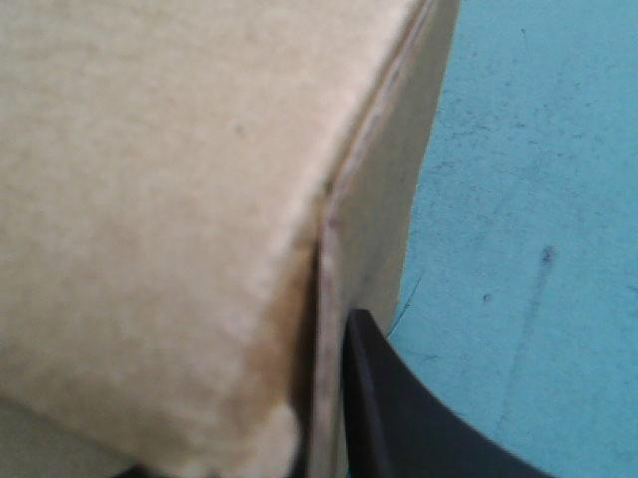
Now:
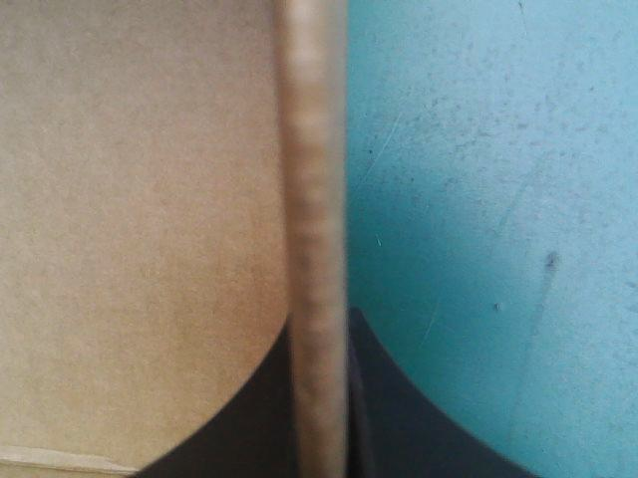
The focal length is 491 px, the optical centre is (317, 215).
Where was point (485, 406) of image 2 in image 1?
[465, 416]
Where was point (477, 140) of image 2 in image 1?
[475, 132]
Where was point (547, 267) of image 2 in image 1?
[543, 261]
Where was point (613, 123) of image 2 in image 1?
[608, 136]
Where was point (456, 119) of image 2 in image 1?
[455, 110]
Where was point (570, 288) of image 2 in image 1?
[568, 286]
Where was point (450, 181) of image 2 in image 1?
[444, 165]
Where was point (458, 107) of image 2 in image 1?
[458, 100]
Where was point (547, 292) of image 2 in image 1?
[543, 287]
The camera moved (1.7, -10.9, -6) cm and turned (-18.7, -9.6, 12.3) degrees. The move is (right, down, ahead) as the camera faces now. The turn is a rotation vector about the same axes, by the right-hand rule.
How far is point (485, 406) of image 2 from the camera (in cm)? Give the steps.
Same point in image 1: (465, 416)
Lens distortion: small
With the camera's turn undone = (465, 416) rotated by (18.7, 9.6, -12.3) degrees = (571, 210)
Parallax in y = 210 - 406 = -196 px
Pixels from centre = 210 - 215 = -5 px
Depth = (focal length * move down - pixels from centre * move ahead) / parallax = (491 * (-10.9) - (-5) * (-6)) / (-196) = (-5351.9 - 30) / (-196) = -5381.9 / (-196) = 27.5 cm
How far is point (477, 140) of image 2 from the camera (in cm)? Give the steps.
Same point in image 1: (475, 132)
Lens distortion: small
With the camera's turn undone = (475, 132) rotated by (18.7, 9.6, -12.3) degrees = (556, -114)
Parallax in y = -114 - 140 = -254 px
Pixels from centre = -114 - 215 = -329 px
Depth = (focal length * move down - pixels from centre * move ahead) / parallax = (491 * (-10.9) - (-329) * (-6)) / (-254) = (-5351.9 - 1974) / (-254) = -7325.9 / (-254) = 28.8 cm
